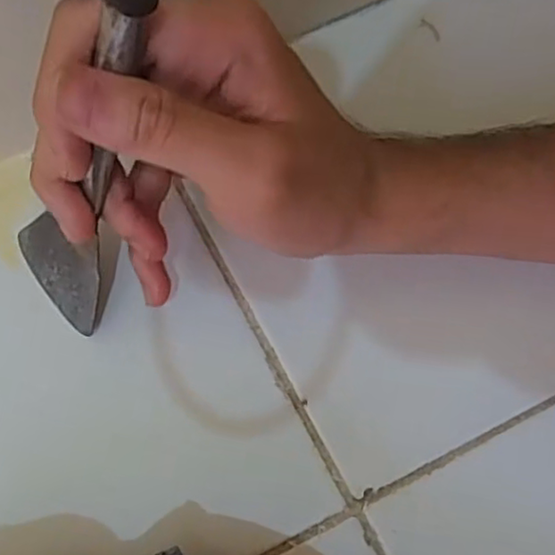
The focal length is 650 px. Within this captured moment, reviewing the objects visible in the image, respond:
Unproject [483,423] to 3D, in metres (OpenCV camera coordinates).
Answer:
(0.084, 0.061, 0.269)

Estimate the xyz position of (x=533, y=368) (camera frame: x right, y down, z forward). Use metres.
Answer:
(0.106, 0.040, 0.279)

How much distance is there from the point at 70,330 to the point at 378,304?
0.132 m

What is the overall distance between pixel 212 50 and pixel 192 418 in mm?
142

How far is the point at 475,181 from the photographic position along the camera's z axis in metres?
0.233

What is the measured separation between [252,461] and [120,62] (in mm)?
157

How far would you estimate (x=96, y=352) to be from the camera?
265 millimetres

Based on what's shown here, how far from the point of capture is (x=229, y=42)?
0.631 feet

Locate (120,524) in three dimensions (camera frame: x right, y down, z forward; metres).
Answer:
(-0.062, 0.098, 0.244)

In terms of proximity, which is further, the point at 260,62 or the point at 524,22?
the point at 524,22

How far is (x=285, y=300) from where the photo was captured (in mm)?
277

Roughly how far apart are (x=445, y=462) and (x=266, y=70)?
16.7cm

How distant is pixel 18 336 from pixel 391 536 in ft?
0.574

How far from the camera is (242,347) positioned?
0.271m

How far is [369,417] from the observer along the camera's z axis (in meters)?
0.266

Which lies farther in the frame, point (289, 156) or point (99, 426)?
point (99, 426)

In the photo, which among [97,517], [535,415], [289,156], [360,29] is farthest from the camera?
[360,29]

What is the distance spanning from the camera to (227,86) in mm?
196

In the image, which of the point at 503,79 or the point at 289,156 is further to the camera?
the point at 503,79

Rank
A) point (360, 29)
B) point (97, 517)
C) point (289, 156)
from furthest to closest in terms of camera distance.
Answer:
point (360, 29) → point (97, 517) → point (289, 156)

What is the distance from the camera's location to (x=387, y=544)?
0.251 m

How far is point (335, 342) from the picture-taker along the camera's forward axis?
274 millimetres
